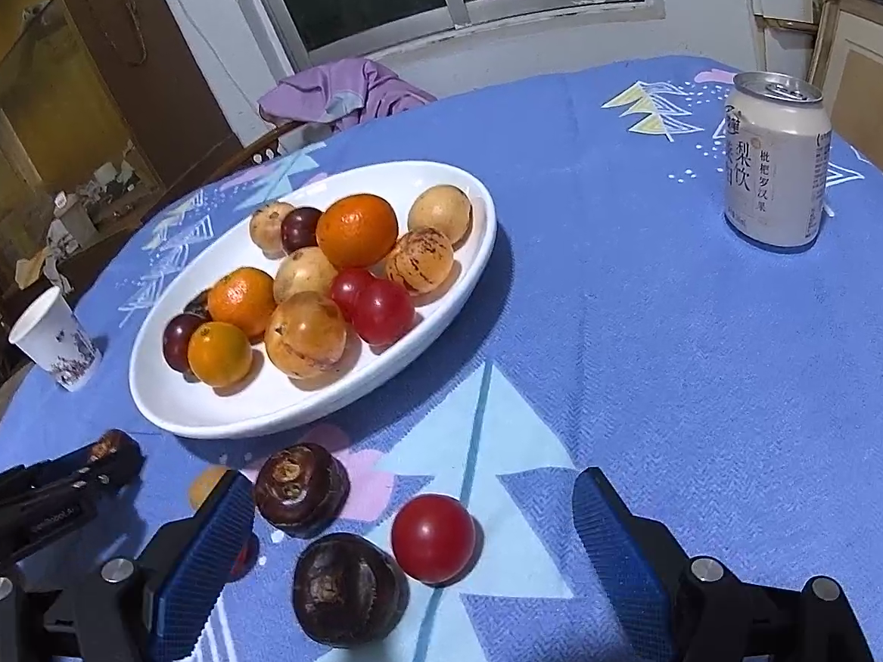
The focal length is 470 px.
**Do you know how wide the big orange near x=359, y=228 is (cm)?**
4.5 cm wide.

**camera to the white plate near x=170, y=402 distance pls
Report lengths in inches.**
Maybe 9.9 in.

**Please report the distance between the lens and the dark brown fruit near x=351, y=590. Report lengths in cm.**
About 14.2 cm.

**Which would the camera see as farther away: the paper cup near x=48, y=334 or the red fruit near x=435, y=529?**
The paper cup is the more distant one.

